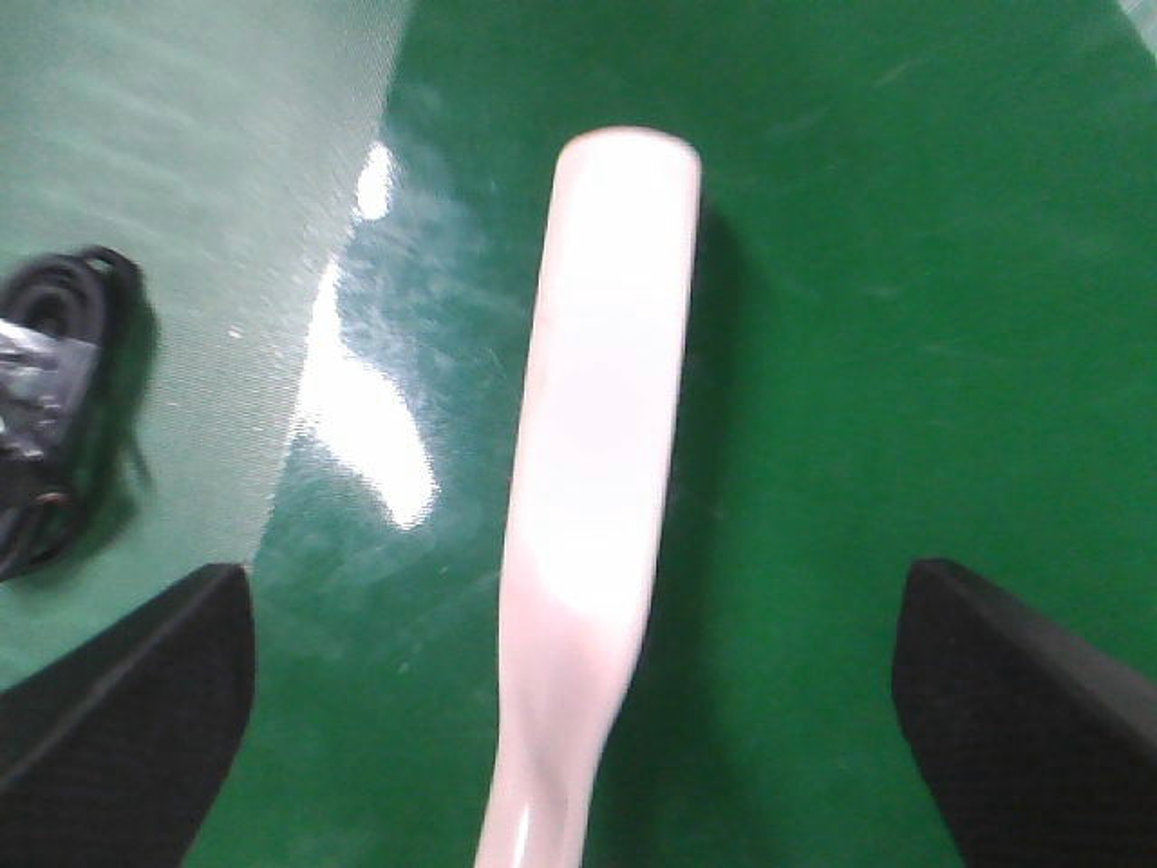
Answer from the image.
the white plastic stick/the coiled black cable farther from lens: coiled black cable
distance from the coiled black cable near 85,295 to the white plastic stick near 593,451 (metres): 0.167
